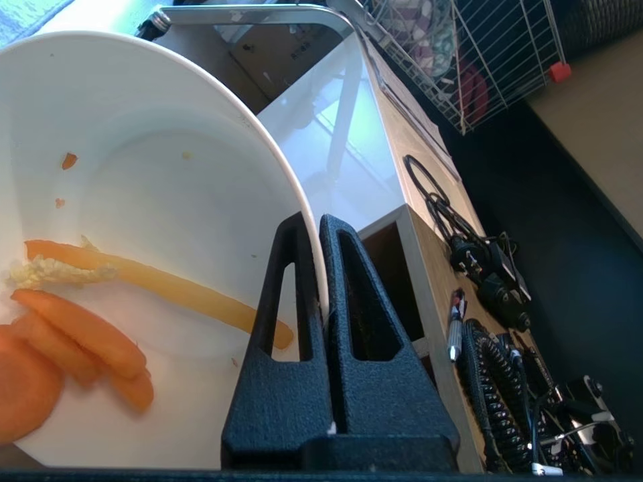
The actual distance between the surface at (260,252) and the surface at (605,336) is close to 0.767 m.
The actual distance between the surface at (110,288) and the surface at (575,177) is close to 0.933 m.
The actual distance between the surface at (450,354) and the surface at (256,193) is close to 0.290 m.
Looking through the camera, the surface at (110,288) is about 0.148 m away.
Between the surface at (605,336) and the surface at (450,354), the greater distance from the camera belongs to the surface at (605,336).
